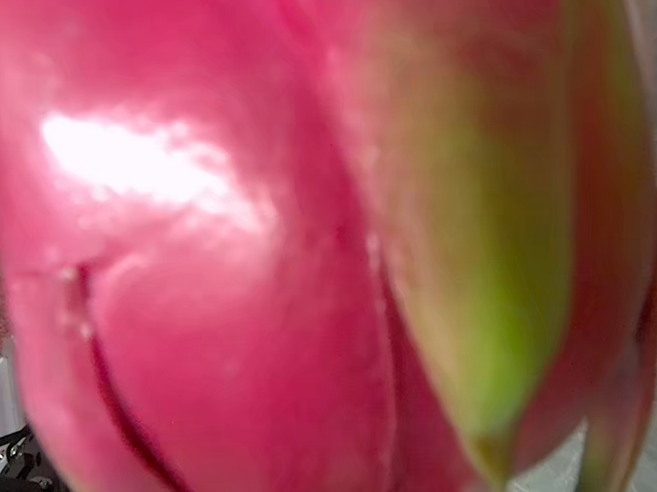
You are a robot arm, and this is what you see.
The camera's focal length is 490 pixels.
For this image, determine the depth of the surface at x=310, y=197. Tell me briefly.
The surface at x=310, y=197 is at a depth of 4.7 cm.
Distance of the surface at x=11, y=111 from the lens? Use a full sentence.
Measured from the camera, the surface at x=11, y=111 is 5.3 cm away.
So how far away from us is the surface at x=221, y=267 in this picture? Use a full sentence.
From the lens, the surface at x=221, y=267 is about 4.9 cm away.
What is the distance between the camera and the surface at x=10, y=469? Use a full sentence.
From the viewpoint of this photo, the surface at x=10, y=469 is 49.0 cm away.
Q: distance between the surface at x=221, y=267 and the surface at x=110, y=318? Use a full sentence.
The actual distance between the surface at x=221, y=267 and the surface at x=110, y=318 is close to 1.4 cm.
